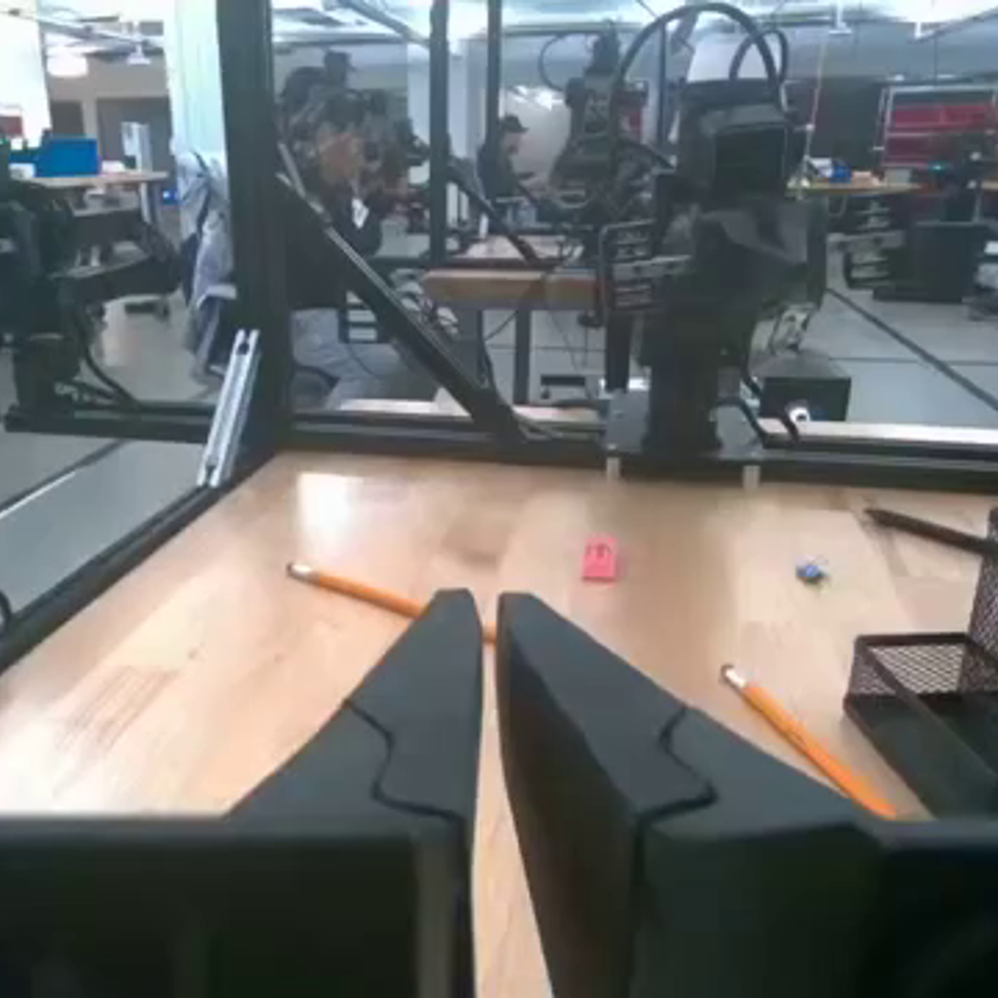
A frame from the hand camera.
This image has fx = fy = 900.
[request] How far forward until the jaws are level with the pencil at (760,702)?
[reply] The along-axis distance from the fingertips to the pencil at (760,702) works out to 26.4 cm.
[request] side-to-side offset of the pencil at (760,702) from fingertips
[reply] Centering the tool tip on the pencil at (760,702) calls for a sideways translation of 15.5 cm right.
